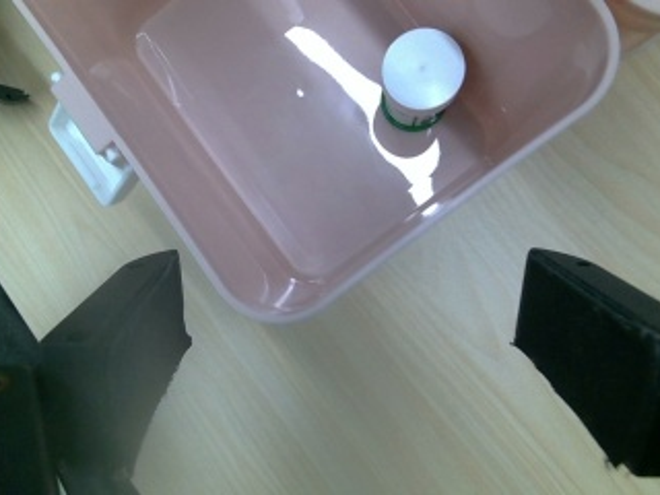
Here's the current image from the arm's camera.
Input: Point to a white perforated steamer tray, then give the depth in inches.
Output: This image doesn't seem to have a white perforated steamer tray in it.
